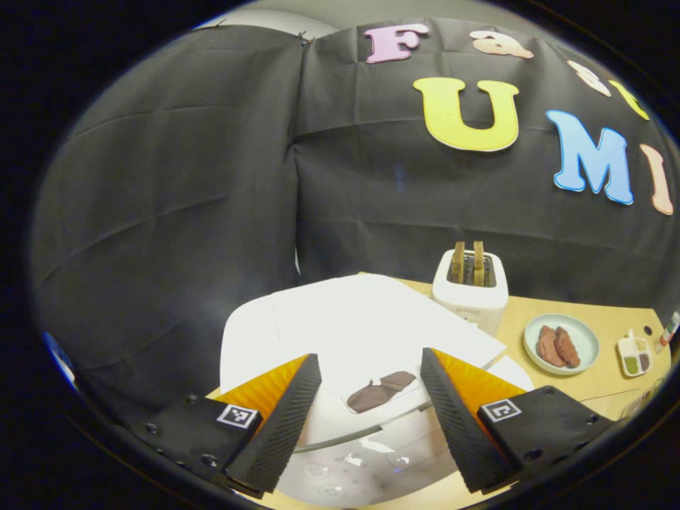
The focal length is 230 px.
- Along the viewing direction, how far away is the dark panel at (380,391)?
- 0.125 meters
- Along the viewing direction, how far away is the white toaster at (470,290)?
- 0.320 meters
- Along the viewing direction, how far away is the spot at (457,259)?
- 0.401 meters
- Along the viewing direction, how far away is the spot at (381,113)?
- 0.626 meters
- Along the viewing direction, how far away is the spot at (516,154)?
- 0.445 meters
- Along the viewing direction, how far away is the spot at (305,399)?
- 0.105 meters
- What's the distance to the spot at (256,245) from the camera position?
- 0.842 meters
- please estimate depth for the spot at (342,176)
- 0.790 meters
